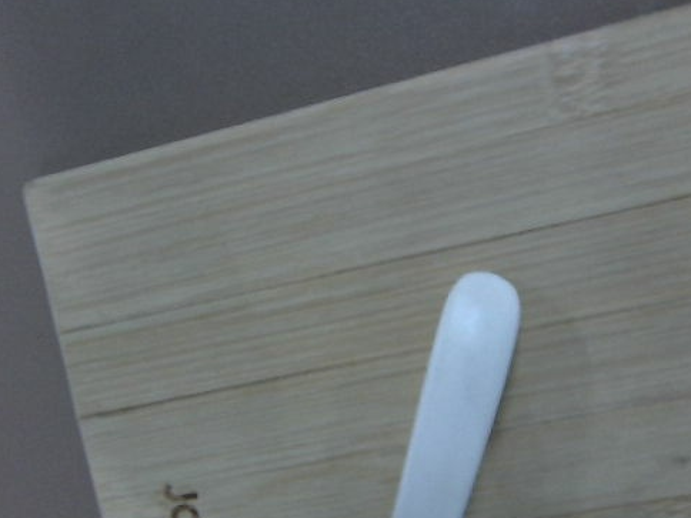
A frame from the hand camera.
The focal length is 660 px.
Q: Which has the lower depth value, pixel [167, 14] or pixel [556, 270]?
A: Pixel [556, 270]
Q: Which has the lower depth value, pixel [471, 395] or pixel [327, 92]?
A: Pixel [471, 395]
Q: Which has the lower depth value, pixel [444, 3] or pixel [651, 62]?
A: Pixel [651, 62]
Q: Depth of pixel [284, 276] from the viewer?
A: Approximately 165 millimetres
Q: So how far is pixel [284, 276] from pixel [327, 92]?
A: Approximately 50 millimetres
